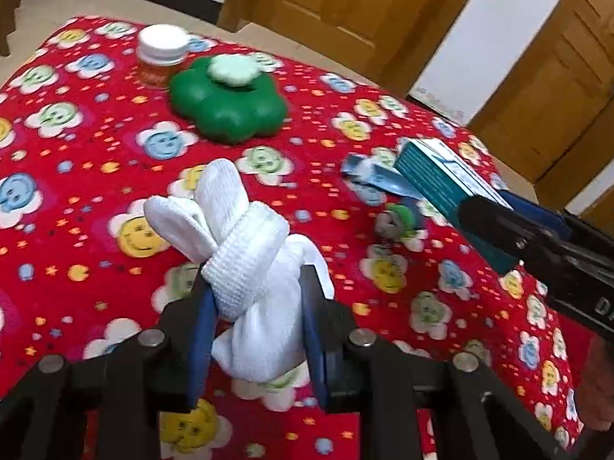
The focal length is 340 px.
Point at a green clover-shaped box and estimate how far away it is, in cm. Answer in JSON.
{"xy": [224, 113], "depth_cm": 23.8}
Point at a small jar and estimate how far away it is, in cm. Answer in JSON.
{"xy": [162, 45], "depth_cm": 23.8}
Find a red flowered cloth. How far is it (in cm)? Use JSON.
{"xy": [33, 253], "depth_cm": 15.0}
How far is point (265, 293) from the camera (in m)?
0.108
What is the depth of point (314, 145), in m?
0.278
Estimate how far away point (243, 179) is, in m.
0.231
